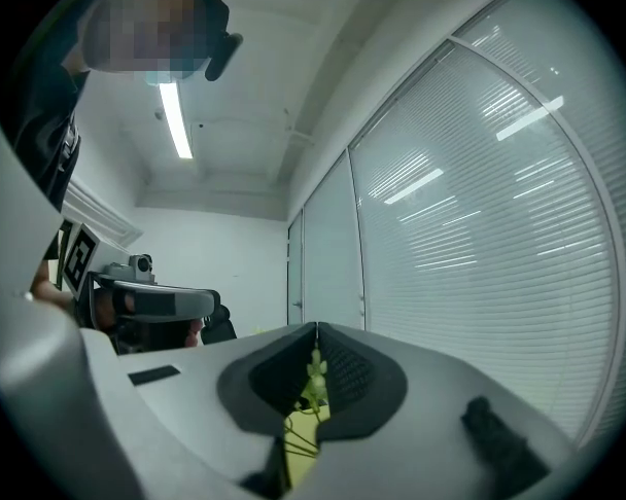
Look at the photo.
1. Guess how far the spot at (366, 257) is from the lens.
Roughly 95.0 cm.
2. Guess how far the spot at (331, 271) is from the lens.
Roughly 132.4 cm.
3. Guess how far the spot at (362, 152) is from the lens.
Roughly 103.2 cm.
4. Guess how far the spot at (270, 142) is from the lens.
Roughly 229.8 cm.
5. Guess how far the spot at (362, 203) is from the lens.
Roughly 101.4 cm.
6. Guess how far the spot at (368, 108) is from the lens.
Roughly 93.6 cm.
